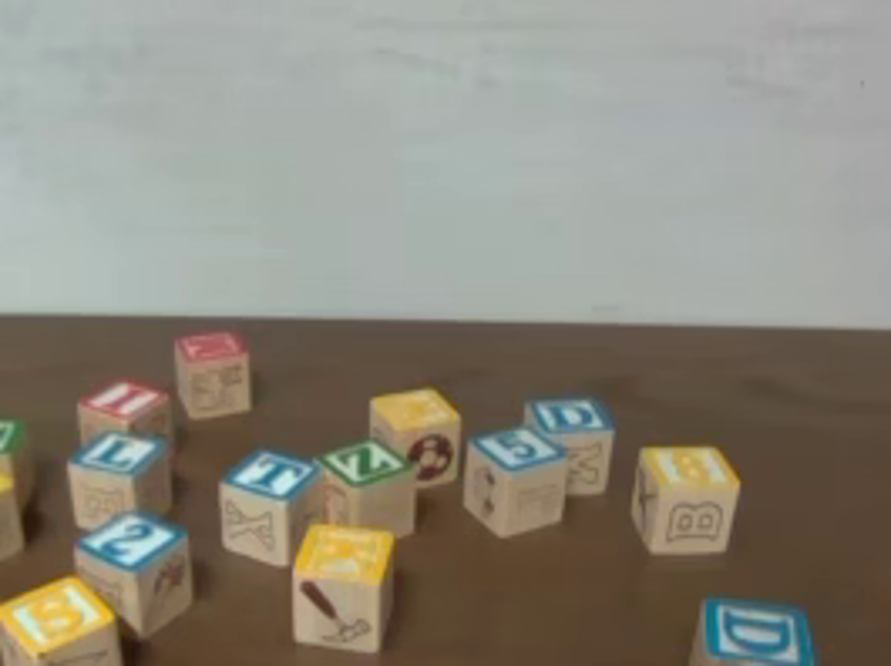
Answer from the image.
### Looking at this photo, which side of the yellow-faced cube at (62, 647) holds the yellow-topped cube at (344, 563), left or right?
(A) right (B) left
A

### If the photo is rotated 180 degrees, on which side of the yellow-topped cube at (344, 563) does the yellow-faced cube at (62, 647) appear, right or left?
(A) right (B) left
A

